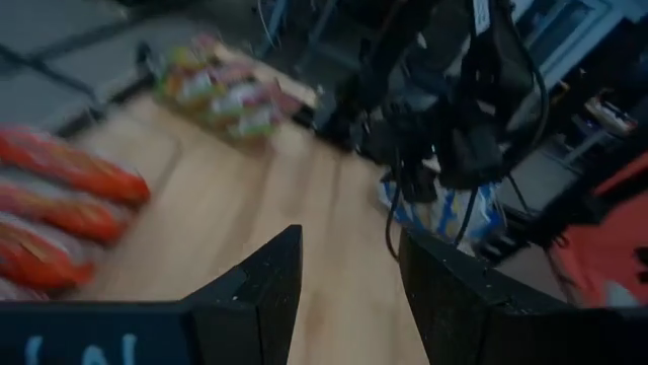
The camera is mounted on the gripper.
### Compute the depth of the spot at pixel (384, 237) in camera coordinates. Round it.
around 60 cm

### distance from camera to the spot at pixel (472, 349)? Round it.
around 6 cm

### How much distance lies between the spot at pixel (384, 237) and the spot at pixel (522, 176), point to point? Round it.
around 374 cm

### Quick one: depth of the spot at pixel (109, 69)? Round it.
around 189 cm

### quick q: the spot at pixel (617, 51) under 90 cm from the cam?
yes

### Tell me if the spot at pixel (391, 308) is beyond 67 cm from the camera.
no

